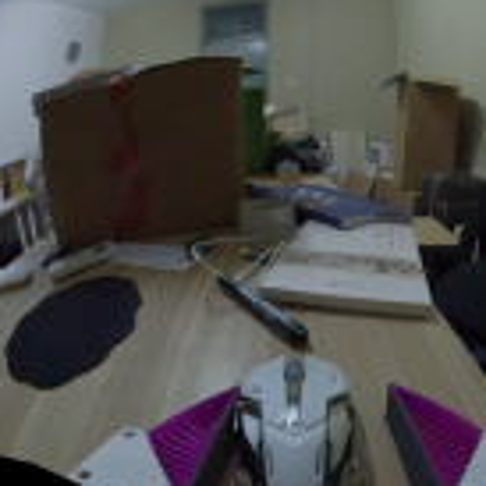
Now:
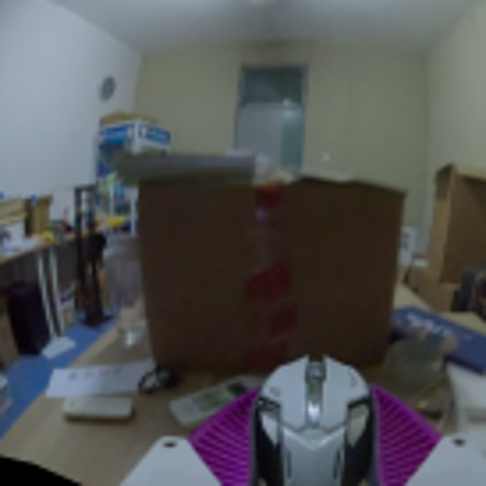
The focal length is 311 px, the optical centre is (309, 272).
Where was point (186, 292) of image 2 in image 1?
[70, 178]
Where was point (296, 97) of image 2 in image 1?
[258, 29]
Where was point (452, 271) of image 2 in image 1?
[413, 178]
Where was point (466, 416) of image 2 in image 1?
[285, 256]
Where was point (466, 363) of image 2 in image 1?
[324, 218]
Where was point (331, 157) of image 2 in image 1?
[297, 81]
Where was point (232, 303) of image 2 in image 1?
[100, 178]
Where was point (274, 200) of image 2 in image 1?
[124, 89]
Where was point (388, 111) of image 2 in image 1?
[353, 34]
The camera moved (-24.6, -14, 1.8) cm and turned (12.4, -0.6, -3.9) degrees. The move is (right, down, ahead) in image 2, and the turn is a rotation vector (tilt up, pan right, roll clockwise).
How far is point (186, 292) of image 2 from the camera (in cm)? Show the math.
In image 1: (70, 178)
Lens distortion: too large to triangulate
Depth by eye ~ 44.8 cm
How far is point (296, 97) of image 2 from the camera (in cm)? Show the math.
In image 1: (258, 29)
Lens distortion: too large to triangulate
Depth by eye ~ 339.3 cm
